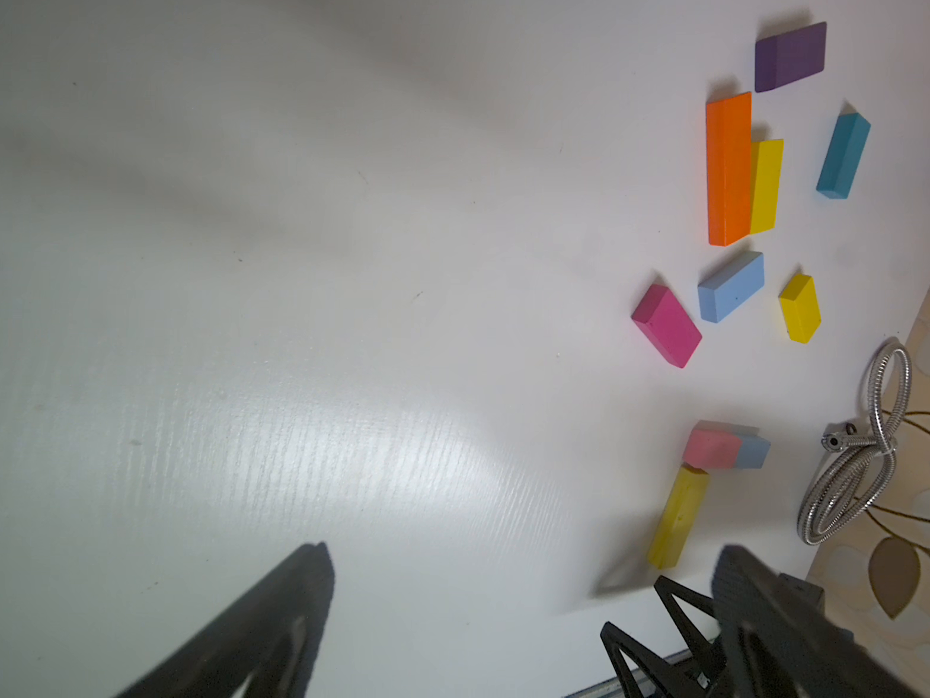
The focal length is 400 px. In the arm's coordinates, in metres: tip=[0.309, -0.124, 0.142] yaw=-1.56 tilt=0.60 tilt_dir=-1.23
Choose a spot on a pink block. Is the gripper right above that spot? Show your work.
Pink block: pixel (661, 316)
Where the gripper would land: (383, 384)
Error right in the image ≈ 0.181 m
Error up in the image ≈ 0.013 m
Image right, in the arm's axes = (cos(yaw), sin(yaw)) = (cos(-1.56), sin(-1.56)) = (0.011, -1.000)
Image up, in the arm's axes = (-sin(yaw), cos(yaw)) = (1.000, 0.011)
Move = error right * image right + error up * image up = 0.181 * (0.011, -1.000) + 0.013 * (1.000, 0.011) = (0.015, -0.181) m
Target = tip + move = (0.309, -0.124) + (0.015, -0.181) = (0.324, -0.305) m
Distance to move = sqrt(0.015^2 + (-0.181)^2) = 0.182 m
Lined up (within 0.02 m)? 0.182 >= 0.02, so no
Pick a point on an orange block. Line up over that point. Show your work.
Orange block: pixel (728, 113)
Where the gripper would land: (383, 384)
Error right in the image ≈ 0.222 m
Error up in the image ≈ 0.134 m
Image right, in the arm's axes = (cos(yaw), sin(yaw)) = (cos(-1.56), sin(-1.56)) = (0.011, -1.000)
Image up, in the arm's axes = (-sin(yaw), cos(yaw)) = (1.000, 0.011)
Move = error right * image right + error up * image up = 0.222 * (0.011, -1.000) + 0.134 * (1.000, 0.011) = (0.136, -0.221) m
Target = tip + move = (0.309, -0.124) + (0.136, -0.221) = (0.445, -0.345) m
Distance to move = sqrt(0.136^2 + (-0.221)^2) = 0.259 m
Already lined up (within 0.02 m)? 0.259 >= 0.02, so no
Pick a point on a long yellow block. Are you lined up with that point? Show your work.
Long yellow block: pixel (692, 479)
Where the gripper would land: (383, 384)
Error right in the image ≈ 0.246 m
Error up in the image ≈ -0.133 m
Image right, in the arm's axes = (cos(yaw), sin(yaw)) = (cos(-1.56), sin(-1.56)) = (0.011, -1.000)
Image up, in the arm's axes = (-sin(yaw), cos(yaw)) = (1.000, 0.011)
Move = error right * image right + error up * image up = 0.246 * (0.011, -1.000) + (-0.133) * (1.000, 0.011) = (-0.130, -0.247) m
Target = tip + move = (0.309, -0.124) + (-0.130, -0.247) = (0.179, -0.371) m
Distance to move = sqrt((-0.130)^2 + (-0.247)^2) = 0.279 m
Lined up (within 0.02 m)? 0.279 >= 0.02, so no
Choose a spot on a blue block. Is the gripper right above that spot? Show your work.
Blue block: pixel (850, 133)
Where the gripper would land: (383, 384)
Error right in the image ≈ 0.386 m
Error up in the image ≈ 0.137 m
Image right, in the arm's axes = (cos(yaw), sin(yaw)) = (cos(-1.56), sin(-1.56)) = (0.011, -1.000)
Image up, in the arm's axes = (-sin(yaw), cos(yaw)) = (1.000, 0.011)
Move = error right * image right + error up * image up = 0.386 * (0.011, -1.000) + 0.137 * (1.000, 0.011) = (0.141, -0.384) m
Target = tip + move = (0.309, -0.124) + (0.141, -0.384) = (0.450, -0.508) m
Distance to move = sqrt(0.141^2 + (-0.384)^2) = 0.409 m
Lined up (within 0.02 m)? 0.409 >= 0.02, so no
